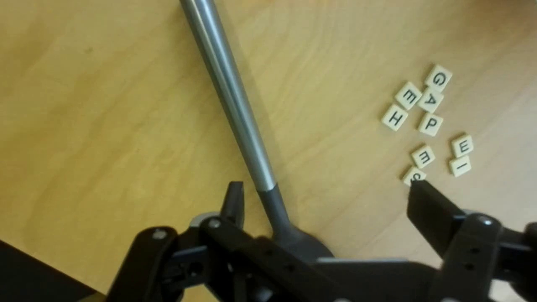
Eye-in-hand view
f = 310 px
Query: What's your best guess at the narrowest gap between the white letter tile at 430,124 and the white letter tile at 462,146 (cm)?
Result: 2.3 cm
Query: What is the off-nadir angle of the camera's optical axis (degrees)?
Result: 23°
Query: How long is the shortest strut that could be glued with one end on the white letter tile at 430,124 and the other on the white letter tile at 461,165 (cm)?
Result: 3.8 cm
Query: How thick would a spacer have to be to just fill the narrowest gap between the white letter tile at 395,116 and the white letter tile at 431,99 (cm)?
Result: 1.2 cm
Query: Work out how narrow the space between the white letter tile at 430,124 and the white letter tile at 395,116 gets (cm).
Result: 1.9 cm
